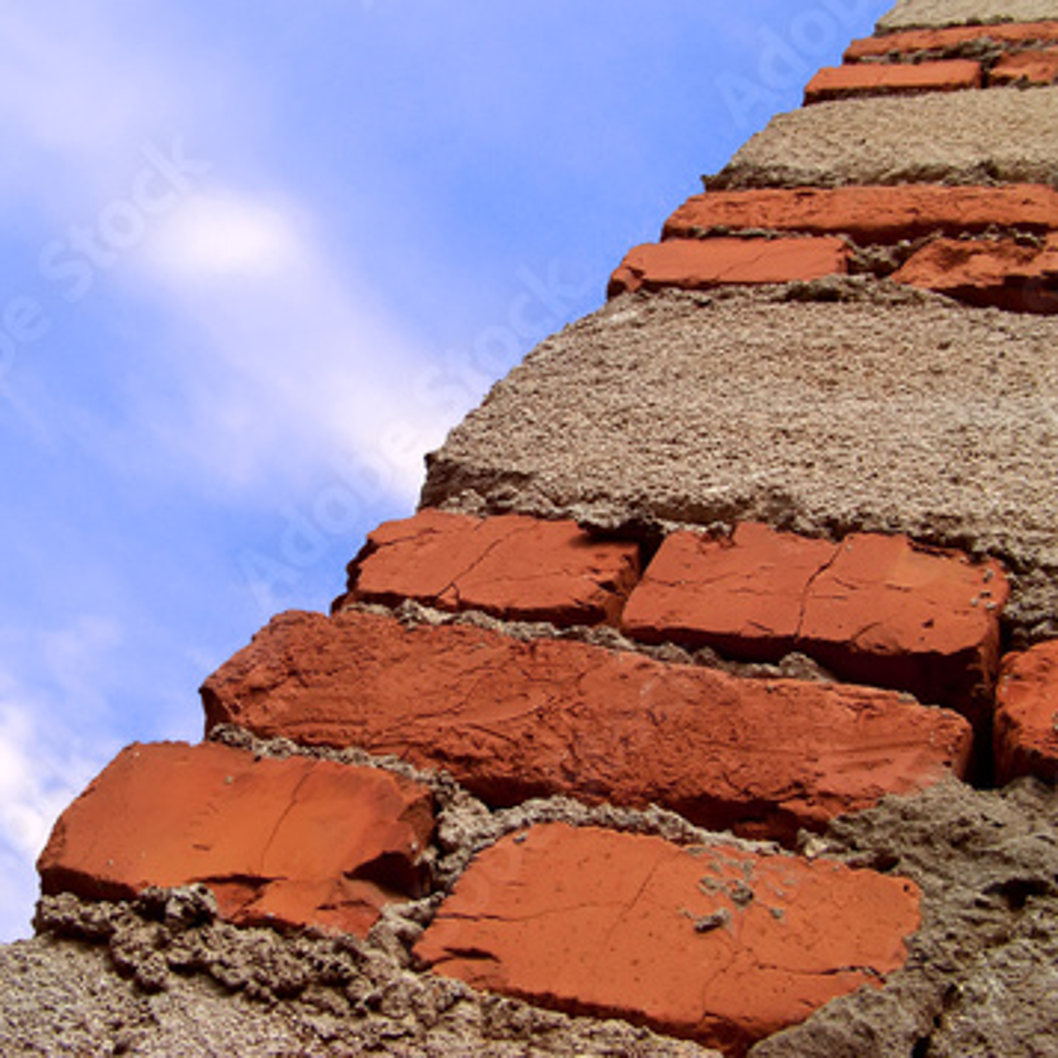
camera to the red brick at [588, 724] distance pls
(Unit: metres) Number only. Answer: 0.674
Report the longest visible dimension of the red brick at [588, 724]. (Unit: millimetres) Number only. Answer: 215
